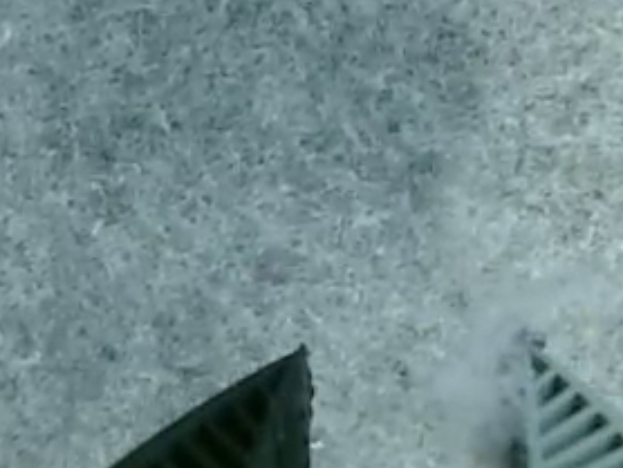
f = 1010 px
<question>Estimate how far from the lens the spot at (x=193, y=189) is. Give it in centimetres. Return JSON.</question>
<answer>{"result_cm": 16.8}</answer>
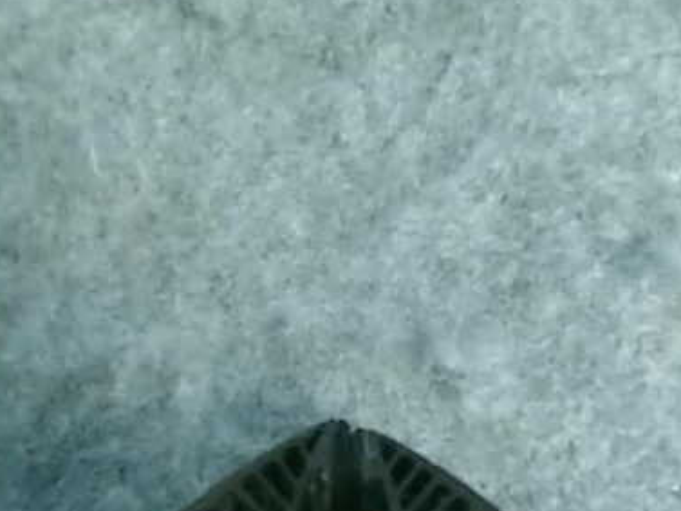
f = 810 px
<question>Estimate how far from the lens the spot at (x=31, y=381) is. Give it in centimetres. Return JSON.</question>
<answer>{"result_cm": 14.3}</answer>
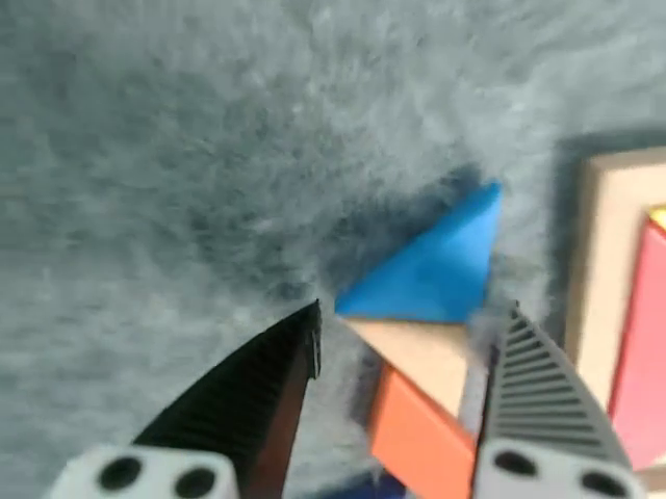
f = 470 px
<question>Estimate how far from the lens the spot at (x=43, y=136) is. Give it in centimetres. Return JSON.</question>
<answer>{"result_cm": 10.6}</answer>
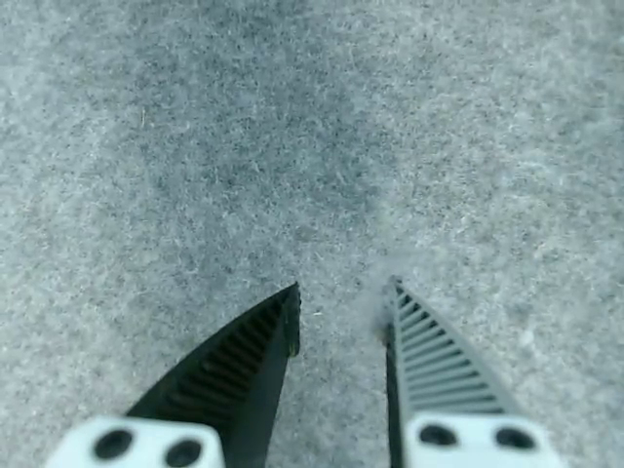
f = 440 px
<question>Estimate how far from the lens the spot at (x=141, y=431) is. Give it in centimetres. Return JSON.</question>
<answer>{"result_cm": 7.5}</answer>
